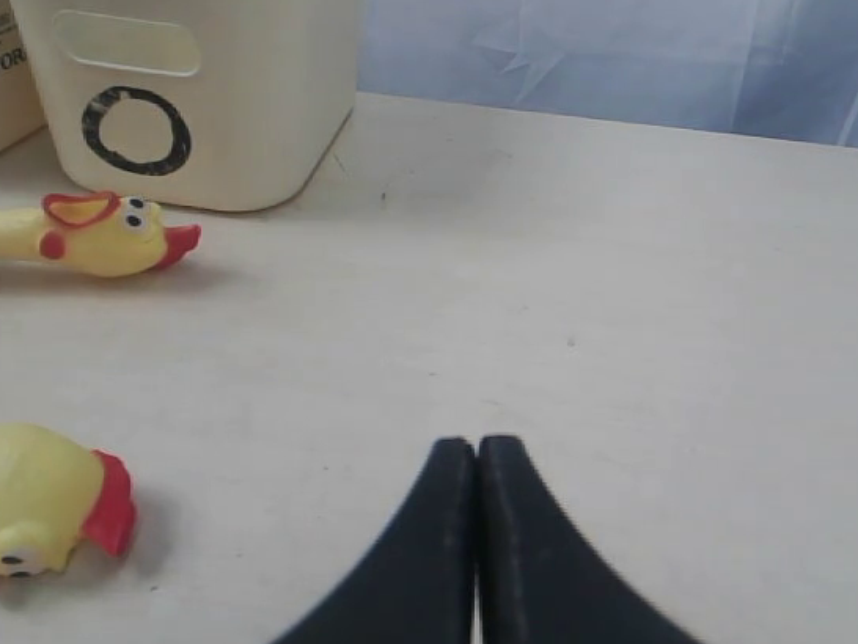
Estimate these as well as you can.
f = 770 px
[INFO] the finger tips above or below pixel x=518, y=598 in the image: above
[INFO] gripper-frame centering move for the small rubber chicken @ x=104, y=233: left 0.185 metres; down 0.041 metres
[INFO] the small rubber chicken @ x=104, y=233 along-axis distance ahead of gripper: 0.280 metres
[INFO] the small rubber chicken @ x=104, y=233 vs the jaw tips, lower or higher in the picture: higher
